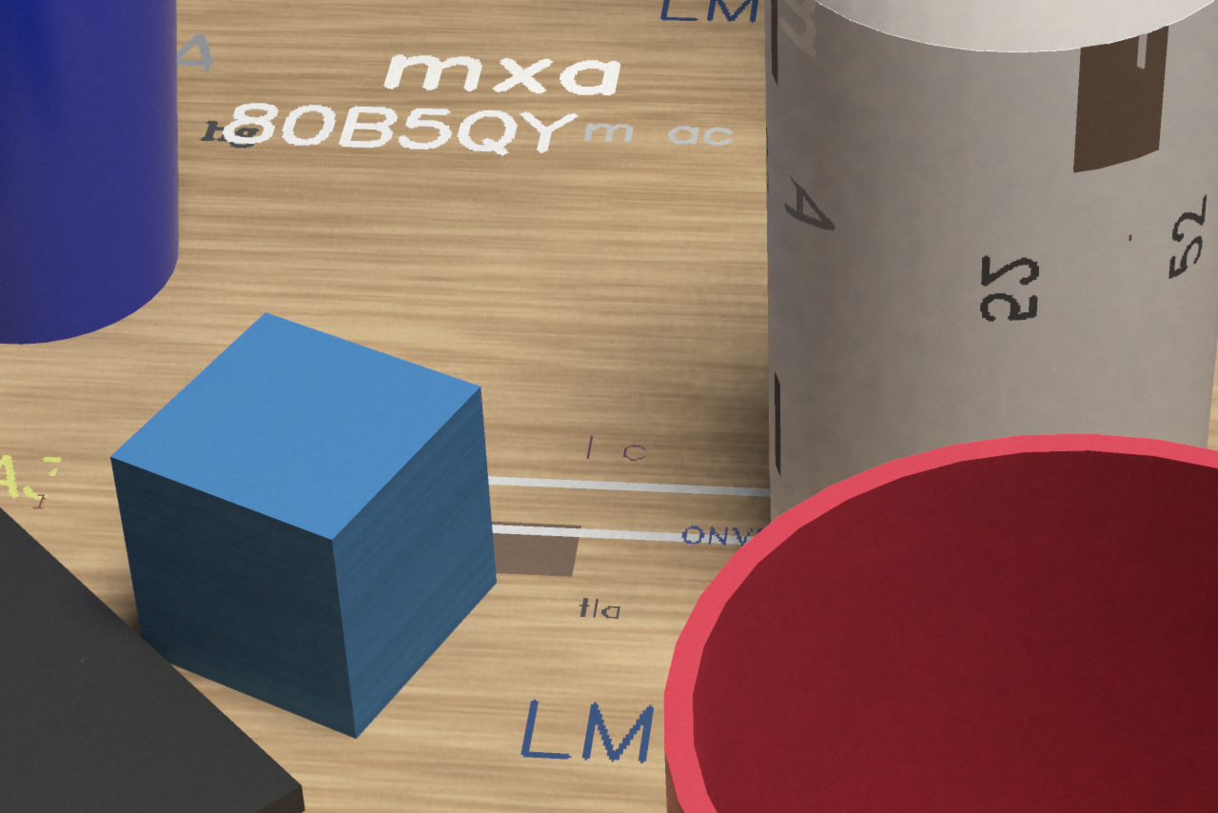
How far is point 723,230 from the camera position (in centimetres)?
58.3

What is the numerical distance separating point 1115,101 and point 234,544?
143 millimetres

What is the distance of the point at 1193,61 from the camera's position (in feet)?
1.407

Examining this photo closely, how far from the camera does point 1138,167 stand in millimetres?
433

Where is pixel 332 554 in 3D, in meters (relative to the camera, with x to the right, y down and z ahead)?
(-0.039, 0.021, 0.464)

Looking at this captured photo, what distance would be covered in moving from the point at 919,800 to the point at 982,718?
0.014m

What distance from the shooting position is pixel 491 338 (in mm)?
562

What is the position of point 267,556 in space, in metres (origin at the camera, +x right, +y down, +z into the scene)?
(-0.049, 0.022, 0.472)

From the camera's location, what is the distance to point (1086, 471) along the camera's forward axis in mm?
370

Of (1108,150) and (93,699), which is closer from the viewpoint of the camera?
(1108,150)

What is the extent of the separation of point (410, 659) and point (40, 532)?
0.234 ft

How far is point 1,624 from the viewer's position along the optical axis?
1.646 feet

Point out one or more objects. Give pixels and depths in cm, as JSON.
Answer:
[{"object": "cube", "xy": [308, 521], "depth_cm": 46.5}]

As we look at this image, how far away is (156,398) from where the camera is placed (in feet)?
1.812

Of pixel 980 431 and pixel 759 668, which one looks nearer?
pixel 759 668

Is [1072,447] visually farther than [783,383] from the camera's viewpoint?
No

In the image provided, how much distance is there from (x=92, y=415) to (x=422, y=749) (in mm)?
101

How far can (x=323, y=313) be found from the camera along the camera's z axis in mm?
569
